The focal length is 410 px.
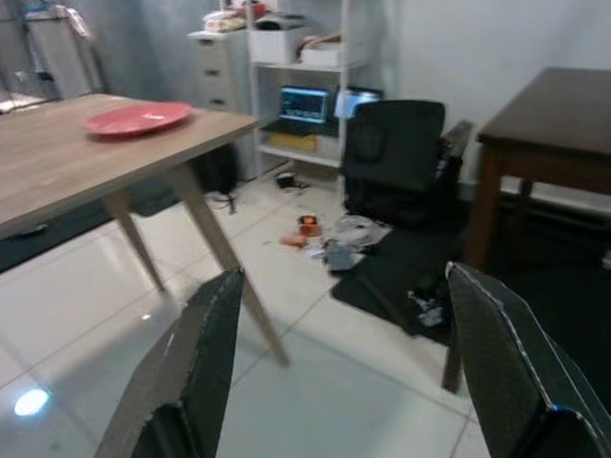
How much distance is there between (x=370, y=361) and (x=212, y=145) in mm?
690

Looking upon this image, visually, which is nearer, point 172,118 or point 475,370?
point 475,370

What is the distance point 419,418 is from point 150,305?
2.939 ft

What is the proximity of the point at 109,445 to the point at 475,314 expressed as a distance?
7.7 centimetres

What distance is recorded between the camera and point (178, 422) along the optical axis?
2.68 inches

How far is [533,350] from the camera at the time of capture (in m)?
0.07

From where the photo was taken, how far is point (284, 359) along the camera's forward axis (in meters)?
1.08

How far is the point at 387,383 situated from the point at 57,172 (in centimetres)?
84.1

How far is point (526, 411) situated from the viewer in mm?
70

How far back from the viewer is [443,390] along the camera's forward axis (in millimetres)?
983

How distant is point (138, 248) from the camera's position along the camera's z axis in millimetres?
1276

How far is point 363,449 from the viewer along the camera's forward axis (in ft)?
2.85

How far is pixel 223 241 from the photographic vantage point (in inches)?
34.99

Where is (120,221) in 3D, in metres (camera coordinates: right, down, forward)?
(-0.538, -0.022, 1.185)

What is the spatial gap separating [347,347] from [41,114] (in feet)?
3.17

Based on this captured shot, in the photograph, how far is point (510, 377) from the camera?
7.5cm

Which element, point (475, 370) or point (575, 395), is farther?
point (475, 370)

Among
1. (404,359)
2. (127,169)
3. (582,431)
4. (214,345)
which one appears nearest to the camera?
(582,431)

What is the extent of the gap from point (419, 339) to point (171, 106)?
2.866ft

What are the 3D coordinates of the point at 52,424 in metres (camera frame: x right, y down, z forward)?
(-0.613, 0.475, 0.994)

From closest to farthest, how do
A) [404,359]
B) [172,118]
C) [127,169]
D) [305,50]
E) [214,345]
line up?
[214,345], [127,169], [172,118], [404,359], [305,50]

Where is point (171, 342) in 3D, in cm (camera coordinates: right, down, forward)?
(-2.6, 2.2, 8.1)

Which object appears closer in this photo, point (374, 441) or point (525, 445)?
point (525, 445)
